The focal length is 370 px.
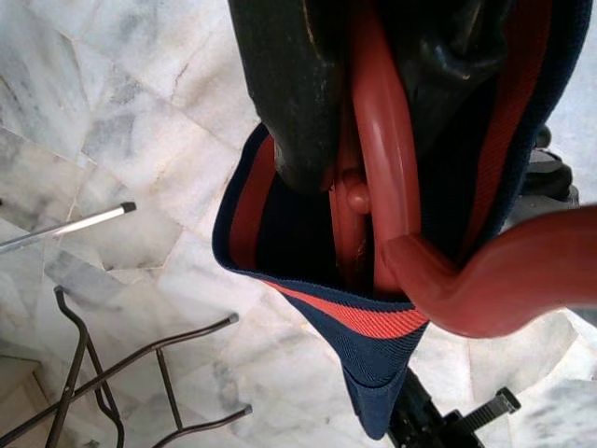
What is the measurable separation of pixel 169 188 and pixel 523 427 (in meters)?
1.190

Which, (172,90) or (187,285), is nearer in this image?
(172,90)

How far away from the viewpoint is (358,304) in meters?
0.081

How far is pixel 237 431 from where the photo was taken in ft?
4.388

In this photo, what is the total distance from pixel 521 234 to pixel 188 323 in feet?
3.876

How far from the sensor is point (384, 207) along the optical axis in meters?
0.066

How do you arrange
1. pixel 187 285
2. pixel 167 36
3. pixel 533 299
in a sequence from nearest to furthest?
pixel 533 299, pixel 167 36, pixel 187 285

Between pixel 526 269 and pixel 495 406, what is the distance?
25.4 cm

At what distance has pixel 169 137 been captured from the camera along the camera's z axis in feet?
2.906

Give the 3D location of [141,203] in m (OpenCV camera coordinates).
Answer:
(-0.423, -0.071, 0.985)

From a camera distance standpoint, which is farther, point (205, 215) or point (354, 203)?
point (205, 215)

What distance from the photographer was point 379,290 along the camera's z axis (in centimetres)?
7.7

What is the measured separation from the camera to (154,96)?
84.9 cm

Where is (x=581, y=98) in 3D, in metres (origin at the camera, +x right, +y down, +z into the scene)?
(0.511, -0.239, 0.667)

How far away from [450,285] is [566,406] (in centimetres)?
124.3

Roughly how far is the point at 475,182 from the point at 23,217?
1.326m

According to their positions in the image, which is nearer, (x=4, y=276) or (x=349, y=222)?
(x=349, y=222)

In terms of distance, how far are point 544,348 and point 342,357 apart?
1031 mm

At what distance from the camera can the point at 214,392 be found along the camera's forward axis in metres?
1.264

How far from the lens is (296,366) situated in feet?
3.729

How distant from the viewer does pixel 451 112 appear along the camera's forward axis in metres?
0.064

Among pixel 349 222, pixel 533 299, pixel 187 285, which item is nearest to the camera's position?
pixel 533 299

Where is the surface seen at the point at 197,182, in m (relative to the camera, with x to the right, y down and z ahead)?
(-0.256, -0.120, 0.924)
